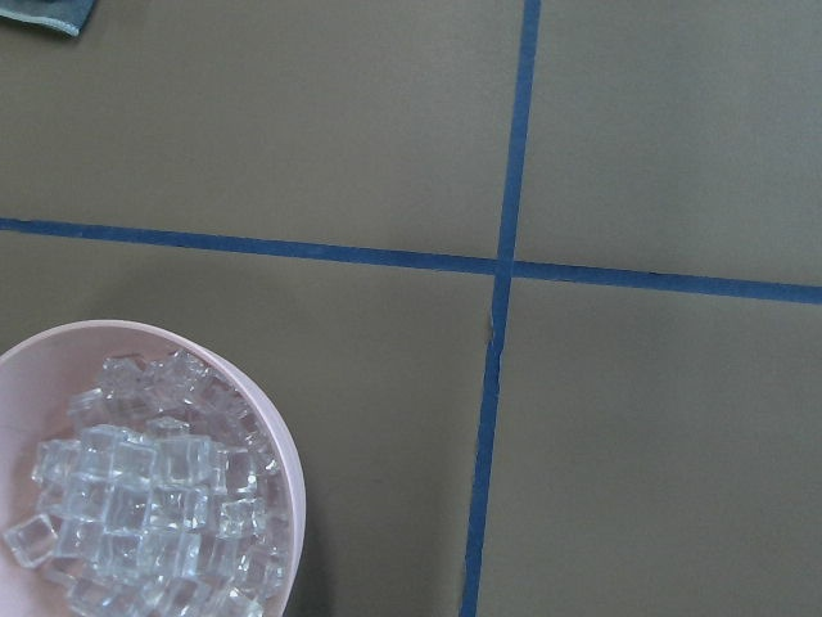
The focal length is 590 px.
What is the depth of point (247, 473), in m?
0.329
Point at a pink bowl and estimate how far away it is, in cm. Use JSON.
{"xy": [55, 365], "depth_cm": 33.0}
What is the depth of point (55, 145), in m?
0.420
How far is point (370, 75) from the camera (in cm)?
39.0
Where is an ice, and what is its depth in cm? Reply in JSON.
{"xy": [32, 539], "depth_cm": 34.0}
